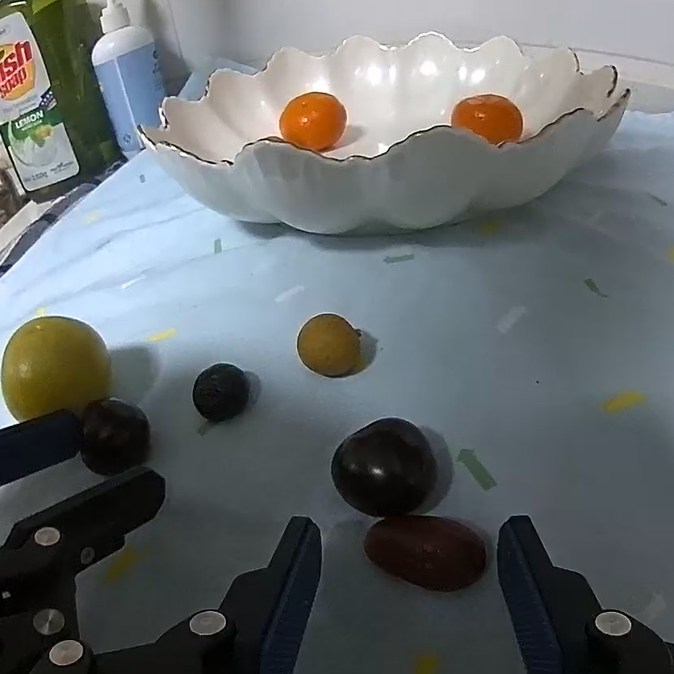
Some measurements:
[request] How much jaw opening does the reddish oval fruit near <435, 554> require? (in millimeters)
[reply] About 19 millimetres.
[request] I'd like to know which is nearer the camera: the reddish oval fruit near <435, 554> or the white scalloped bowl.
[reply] The reddish oval fruit.
